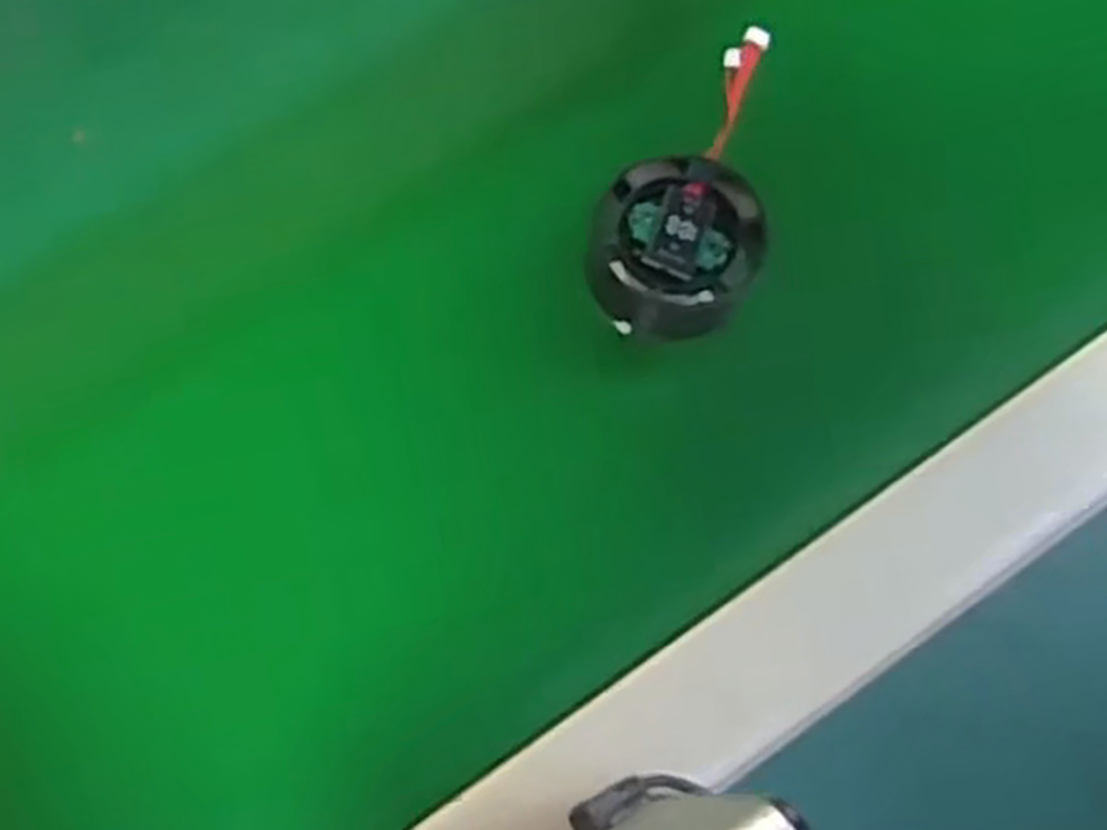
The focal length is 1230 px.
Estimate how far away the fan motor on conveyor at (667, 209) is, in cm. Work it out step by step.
Endpoints: (771, 39), (585, 257)
Actual span ≈ 9.3 cm
Span in the image = √((771 − 585)² + (257 − 39)²) = 287 px
Distance from the camera = focal length × actual span / span in the image = 1230 × 9.3 / 287 = 39.9 cm
